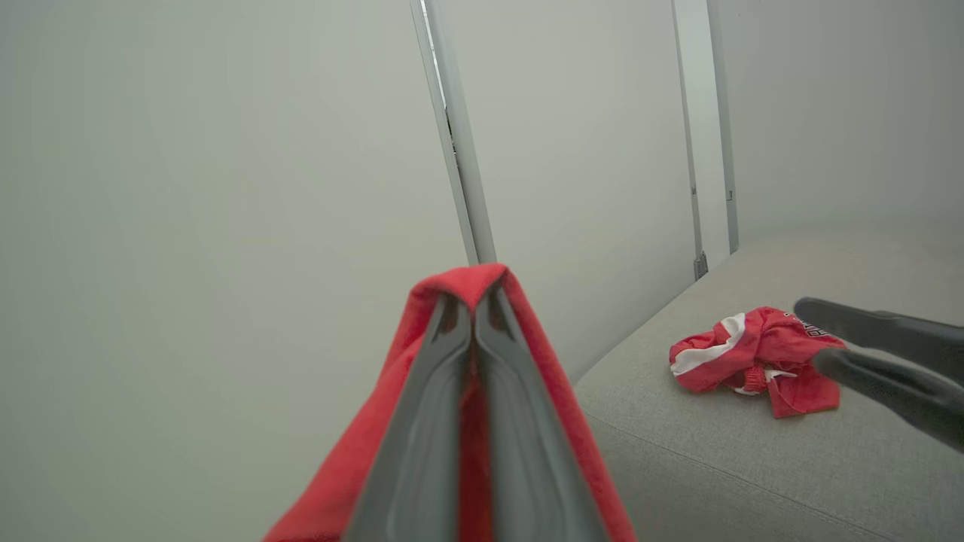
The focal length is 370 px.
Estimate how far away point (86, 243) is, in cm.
39.5
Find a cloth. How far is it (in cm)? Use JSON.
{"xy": [751, 356], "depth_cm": 43.5}
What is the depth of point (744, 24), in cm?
110.6
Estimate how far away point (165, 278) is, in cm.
44.4
